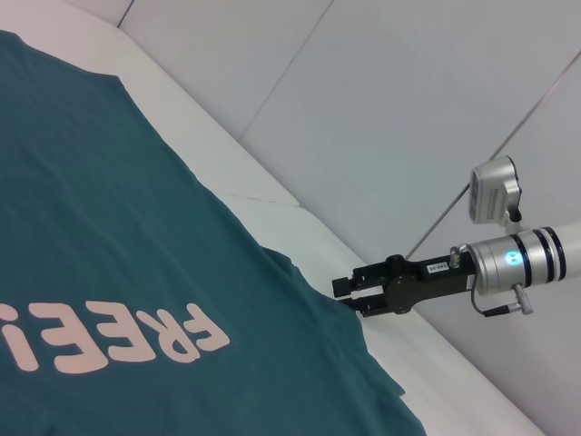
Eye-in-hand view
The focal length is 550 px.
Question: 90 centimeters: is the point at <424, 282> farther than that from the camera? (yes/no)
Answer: no

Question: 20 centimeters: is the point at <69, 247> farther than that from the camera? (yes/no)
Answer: yes

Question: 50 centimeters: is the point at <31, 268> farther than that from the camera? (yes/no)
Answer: no

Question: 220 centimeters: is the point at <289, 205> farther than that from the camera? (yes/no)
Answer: no

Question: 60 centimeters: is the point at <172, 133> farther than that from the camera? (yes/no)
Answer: yes

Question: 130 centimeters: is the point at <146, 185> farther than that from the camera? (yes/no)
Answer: no

